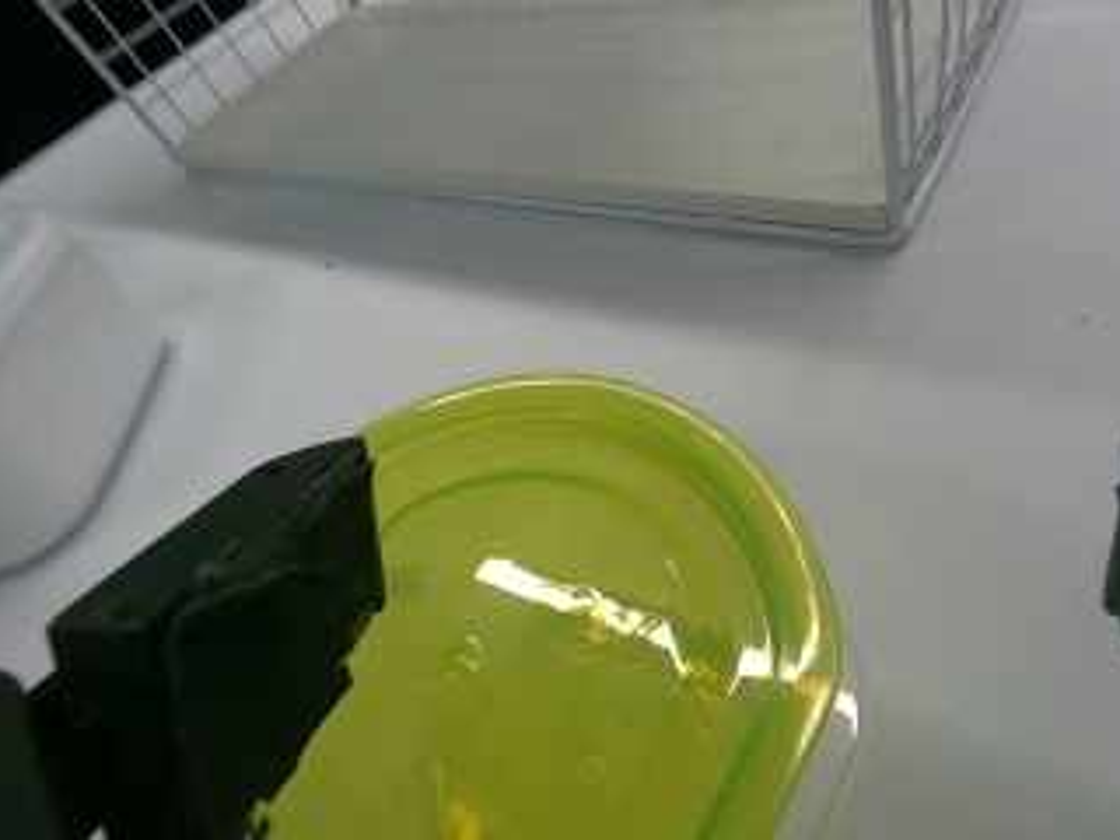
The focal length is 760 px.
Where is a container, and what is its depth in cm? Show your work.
Position in the image: (50, 351)
Endpoints: (49, 215), (49, 547)
Size in the image = 547 - 215 = 332 px
True size ≈ 11.1 cm
Distance from the camera = focal length · true size / size in the image = 760 · 11.1 / 332 = 25.4 cm
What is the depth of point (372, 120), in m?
0.35
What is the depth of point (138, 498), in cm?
25.4
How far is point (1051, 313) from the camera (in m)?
0.20
